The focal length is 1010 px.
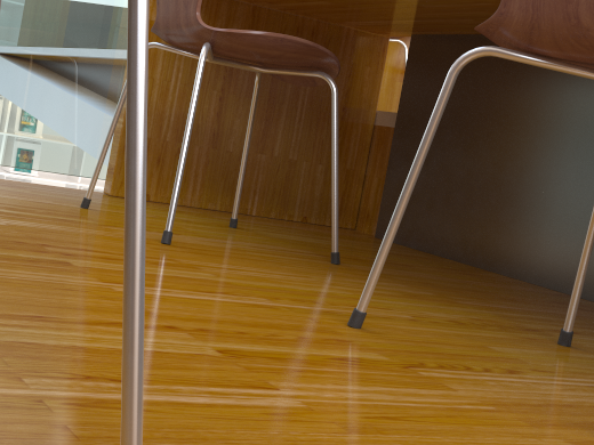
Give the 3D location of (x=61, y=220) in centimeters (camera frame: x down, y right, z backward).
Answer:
(0, -42, -180)

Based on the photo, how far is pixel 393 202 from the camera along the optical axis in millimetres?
2738

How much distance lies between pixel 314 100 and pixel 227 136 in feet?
0.93

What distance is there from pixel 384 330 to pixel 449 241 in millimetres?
1266

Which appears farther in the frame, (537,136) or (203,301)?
(537,136)

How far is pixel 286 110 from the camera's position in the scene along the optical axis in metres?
2.74

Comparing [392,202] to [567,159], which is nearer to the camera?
[567,159]

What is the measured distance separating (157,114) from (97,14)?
0.29m

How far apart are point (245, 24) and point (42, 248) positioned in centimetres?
134

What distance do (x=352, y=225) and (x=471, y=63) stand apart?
2.01 ft

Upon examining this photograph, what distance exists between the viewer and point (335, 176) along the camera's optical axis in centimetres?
195

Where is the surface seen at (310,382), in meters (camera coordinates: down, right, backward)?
(0.14, 0.01, -0.94)

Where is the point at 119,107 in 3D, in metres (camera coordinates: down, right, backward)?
(-0.24, -0.36, -2.05)

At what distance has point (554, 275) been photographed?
226cm

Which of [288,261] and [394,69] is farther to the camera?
[394,69]

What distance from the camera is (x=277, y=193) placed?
9.07 ft

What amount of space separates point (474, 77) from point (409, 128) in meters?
0.26

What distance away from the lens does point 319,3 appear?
2450 mm

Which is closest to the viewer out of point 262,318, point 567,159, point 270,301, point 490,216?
point 262,318

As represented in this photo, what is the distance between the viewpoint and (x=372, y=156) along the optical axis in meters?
2.90

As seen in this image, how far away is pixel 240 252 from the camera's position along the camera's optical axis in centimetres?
184

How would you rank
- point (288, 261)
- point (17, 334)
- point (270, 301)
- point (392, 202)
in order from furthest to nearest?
point (392, 202) → point (288, 261) → point (270, 301) → point (17, 334)

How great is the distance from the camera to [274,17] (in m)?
2.67
